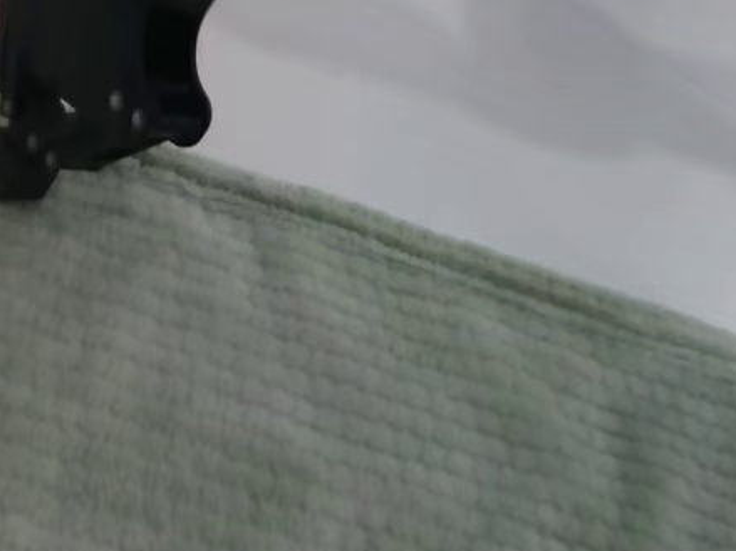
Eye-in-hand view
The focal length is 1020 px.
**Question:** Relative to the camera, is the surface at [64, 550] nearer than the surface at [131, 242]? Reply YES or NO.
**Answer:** YES.

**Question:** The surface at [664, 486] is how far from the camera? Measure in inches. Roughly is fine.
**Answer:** Approximately 13 inches.

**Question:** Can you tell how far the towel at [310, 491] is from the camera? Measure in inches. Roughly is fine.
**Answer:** Approximately 12 inches.

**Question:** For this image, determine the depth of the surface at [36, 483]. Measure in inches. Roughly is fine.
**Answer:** Approximately 11 inches.

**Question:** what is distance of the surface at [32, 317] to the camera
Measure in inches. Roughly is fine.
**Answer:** Approximately 12 inches.

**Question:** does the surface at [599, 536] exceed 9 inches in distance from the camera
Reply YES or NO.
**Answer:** YES.

